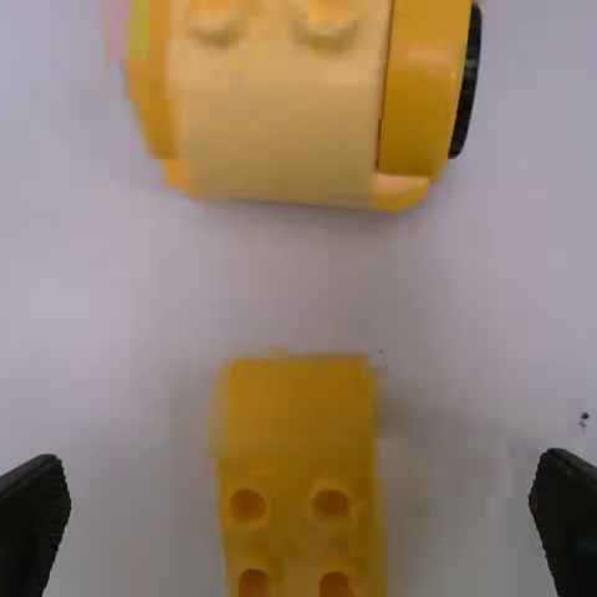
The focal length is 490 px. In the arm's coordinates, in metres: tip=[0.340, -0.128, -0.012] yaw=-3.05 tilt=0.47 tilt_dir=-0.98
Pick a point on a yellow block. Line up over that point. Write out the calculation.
Yellow block: pixel (295, 422)
Going straight down, the gripper lands at: (301, 479)
Error right in the image ≈ -0.001 m
Error up in the image ≈ 0.011 m
Image right, in the arm's axes = (cos(yaw), sin(yaw)) = (cos(-3.05), sin(-3.05)) = (-0.996, -0.091)
Image up, in the arm's axes = (-sin(yaw), cos(yaw)) = (0.091, -0.996)
Move = error right · image right + error up · image up = -0.001 · (-0.996, -0.091) + 0.011 · (0.091, -0.996) = (0.002, -0.011) m
New position = tip + move = (0.340, -0.128) + (0.002, -0.011) = (0.342, -0.139) m
Distance to move = √(0.002² + (-0.011)²) = 0.011 m
Lined up before moving (within 0.02 m)? 0.011 < 0.02, so yes
